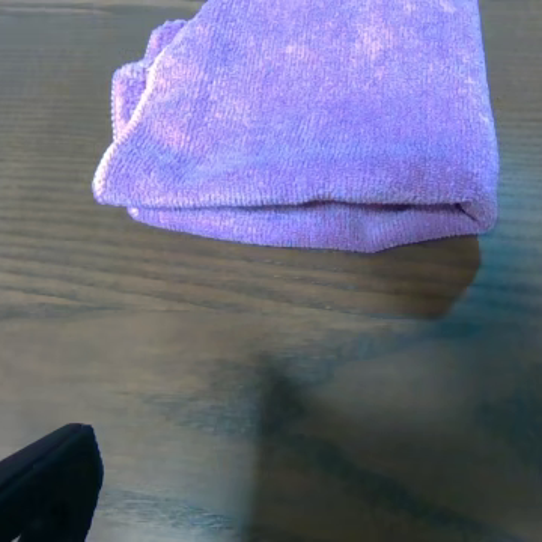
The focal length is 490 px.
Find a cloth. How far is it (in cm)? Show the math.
Position in the image: (304, 137)
Endpoints: (113, 125), (493, 125)
Size in the image = 493 - 113 = 380 px
Actual size ~ 15.1 cm
Distance from the camera = focal length * actual size / size in the image = 490 * 15.1 / 380 = 19.5 cm
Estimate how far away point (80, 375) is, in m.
0.189
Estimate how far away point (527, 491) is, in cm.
15.5
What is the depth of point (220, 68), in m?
0.204
